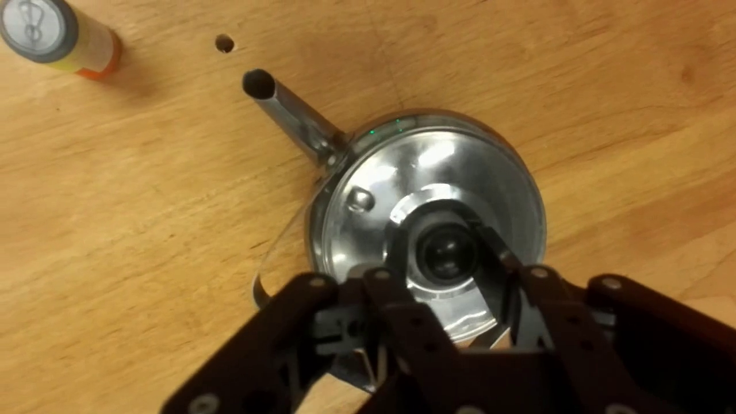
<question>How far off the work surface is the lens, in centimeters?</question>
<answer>~24.7 cm</answer>
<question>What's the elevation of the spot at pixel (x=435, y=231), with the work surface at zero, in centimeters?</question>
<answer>~9.6 cm</answer>
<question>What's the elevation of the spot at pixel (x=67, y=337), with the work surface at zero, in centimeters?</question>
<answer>~0.0 cm</answer>
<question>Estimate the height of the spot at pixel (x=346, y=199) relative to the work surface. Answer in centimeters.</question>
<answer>~8.0 cm</answer>
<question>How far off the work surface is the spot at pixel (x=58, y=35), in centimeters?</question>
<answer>~5.7 cm</answer>
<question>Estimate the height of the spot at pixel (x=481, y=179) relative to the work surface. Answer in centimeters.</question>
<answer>~8.1 cm</answer>
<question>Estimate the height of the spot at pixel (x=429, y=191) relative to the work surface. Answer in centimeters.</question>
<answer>~8.3 cm</answer>
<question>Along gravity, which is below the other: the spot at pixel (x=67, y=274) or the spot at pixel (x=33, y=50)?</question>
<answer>the spot at pixel (x=67, y=274)</answer>
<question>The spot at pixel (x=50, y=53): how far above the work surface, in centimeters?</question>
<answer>~5.6 cm</answer>
